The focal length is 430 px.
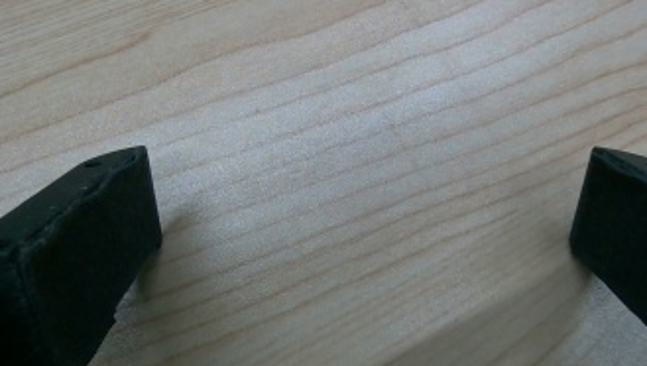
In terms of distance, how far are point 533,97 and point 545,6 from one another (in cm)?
3.2

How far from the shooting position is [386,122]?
107 mm

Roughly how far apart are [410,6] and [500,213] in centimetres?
6.4

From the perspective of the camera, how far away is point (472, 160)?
0.338 feet

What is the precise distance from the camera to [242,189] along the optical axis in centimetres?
10.2

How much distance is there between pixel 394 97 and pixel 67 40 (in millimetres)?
92

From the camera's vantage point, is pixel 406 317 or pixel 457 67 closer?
pixel 406 317

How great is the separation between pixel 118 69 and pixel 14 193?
4.0 cm

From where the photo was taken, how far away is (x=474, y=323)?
9.0 centimetres

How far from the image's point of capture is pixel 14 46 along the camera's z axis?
119mm

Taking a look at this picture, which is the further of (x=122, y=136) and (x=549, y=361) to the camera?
(x=122, y=136)

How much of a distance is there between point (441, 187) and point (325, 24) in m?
0.056

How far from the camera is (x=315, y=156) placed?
0.105m

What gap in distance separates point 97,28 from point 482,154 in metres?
0.110

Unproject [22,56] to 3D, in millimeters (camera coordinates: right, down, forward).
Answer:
(-82, -35, 117)

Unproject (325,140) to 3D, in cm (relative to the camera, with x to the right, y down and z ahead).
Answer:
(0.1, -1.1, 10.6)

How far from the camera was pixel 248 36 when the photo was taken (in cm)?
11.8

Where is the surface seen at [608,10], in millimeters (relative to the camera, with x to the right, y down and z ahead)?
(82, -50, 119)

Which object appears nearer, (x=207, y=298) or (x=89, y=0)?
(x=207, y=298)

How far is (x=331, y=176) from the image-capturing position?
0.337ft

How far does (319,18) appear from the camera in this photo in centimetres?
12.0
